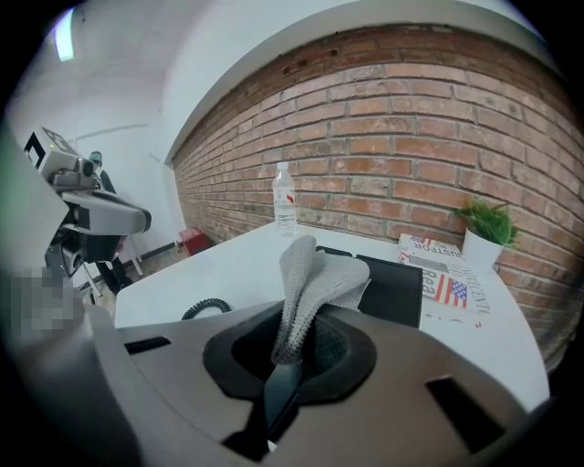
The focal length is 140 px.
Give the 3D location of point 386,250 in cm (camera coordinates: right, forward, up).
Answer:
(25.6, 33.5, -5.0)

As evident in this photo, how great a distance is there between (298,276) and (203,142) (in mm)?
1281

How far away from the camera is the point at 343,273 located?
10.4 centimetres

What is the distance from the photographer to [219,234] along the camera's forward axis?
112.5cm

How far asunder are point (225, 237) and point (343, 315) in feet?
3.729

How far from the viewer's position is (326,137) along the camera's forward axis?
1.252 feet

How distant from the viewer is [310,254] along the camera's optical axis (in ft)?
0.389

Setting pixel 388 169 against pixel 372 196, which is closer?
pixel 388 169

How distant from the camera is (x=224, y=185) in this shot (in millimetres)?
823

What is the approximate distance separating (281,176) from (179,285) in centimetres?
37.7

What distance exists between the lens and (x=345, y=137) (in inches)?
13.74

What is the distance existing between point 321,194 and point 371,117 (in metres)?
0.284

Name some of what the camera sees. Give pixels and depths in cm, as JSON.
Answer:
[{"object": "grey cloth", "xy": [315, 275], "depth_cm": 10.6}]

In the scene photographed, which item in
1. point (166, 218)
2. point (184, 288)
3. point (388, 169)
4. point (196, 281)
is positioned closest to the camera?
point (184, 288)

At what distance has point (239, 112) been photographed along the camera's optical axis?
553 mm

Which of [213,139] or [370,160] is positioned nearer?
[370,160]

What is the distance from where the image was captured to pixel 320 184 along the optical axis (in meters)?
0.448

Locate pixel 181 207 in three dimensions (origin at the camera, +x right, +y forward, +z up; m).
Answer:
(-1.910, 1.958, 0.422)
